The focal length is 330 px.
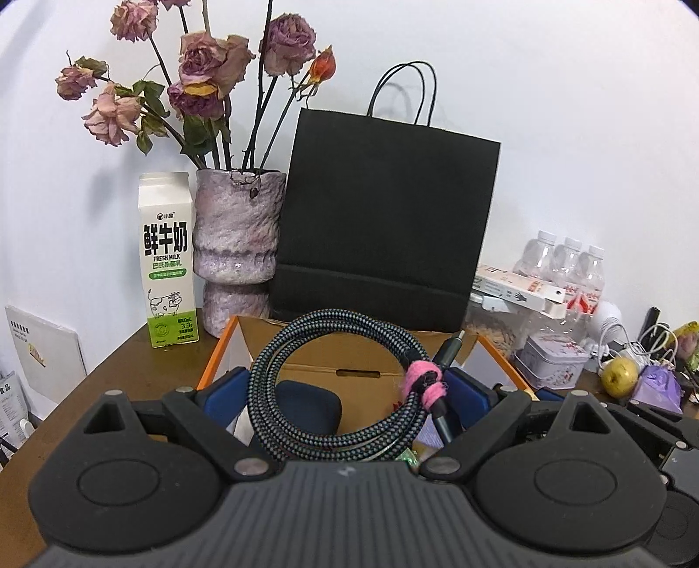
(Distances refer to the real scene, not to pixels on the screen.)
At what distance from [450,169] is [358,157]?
4.38 inches

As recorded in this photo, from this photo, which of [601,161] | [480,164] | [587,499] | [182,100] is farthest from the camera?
[601,161]

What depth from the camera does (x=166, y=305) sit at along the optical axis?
38.6 centimetres

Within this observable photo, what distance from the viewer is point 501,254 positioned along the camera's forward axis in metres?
0.50

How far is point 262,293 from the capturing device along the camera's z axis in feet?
1.46

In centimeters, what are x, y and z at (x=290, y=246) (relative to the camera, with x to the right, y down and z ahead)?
(-7.1, -5.7, 40.1)

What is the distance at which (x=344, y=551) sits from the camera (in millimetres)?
37

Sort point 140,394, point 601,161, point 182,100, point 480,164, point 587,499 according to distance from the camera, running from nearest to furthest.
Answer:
1. point 587,499
2. point 182,100
3. point 140,394
4. point 480,164
5. point 601,161

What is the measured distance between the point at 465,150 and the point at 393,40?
0.24 metres

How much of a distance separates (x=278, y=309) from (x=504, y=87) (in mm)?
494

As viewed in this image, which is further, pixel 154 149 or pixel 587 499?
pixel 154 149

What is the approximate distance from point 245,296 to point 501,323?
36.8cm

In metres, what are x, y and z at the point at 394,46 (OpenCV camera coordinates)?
(0.072, -0.379, 0.395)

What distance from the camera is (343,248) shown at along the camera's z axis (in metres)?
0.40

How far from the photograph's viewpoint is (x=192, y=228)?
39.8 centimetres

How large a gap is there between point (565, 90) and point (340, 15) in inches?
15.71

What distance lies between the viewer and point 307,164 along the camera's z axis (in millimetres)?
368

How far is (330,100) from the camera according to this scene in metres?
0.43

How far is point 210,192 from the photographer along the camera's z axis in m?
0.36

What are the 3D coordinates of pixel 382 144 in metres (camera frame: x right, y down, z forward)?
(0.041, -0.175, 0.358)

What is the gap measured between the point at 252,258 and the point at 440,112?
35.1 centimetres

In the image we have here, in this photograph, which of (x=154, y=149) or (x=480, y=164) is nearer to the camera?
(x=480, y=164)

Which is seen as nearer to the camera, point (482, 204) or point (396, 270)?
point (482, 204)
